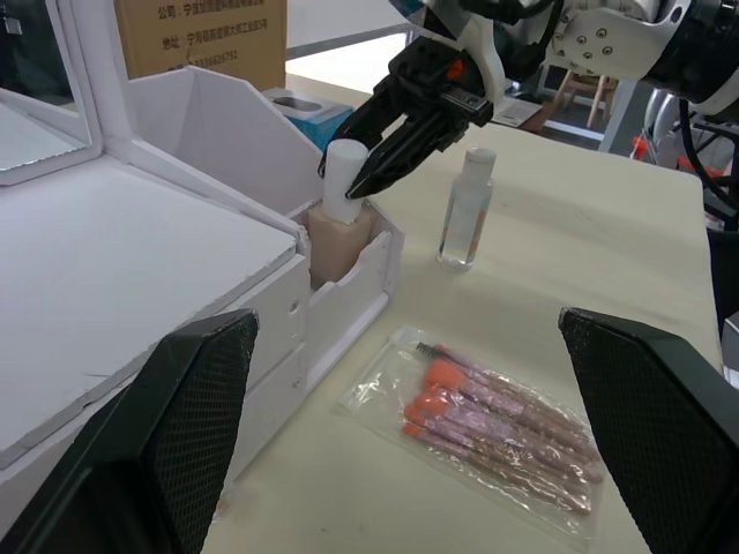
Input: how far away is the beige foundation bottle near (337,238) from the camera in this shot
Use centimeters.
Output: The camera is 28.4 cm from the beige foundation bottle near (337,238).
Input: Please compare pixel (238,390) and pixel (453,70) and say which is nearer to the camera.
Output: Pixel (238,390) is closer to the camera.
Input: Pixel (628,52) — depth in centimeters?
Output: Somewhere near 27.0 cm.
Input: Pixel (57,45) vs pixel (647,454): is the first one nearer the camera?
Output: No
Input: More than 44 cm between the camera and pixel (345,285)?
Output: No
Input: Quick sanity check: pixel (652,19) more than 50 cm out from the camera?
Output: No
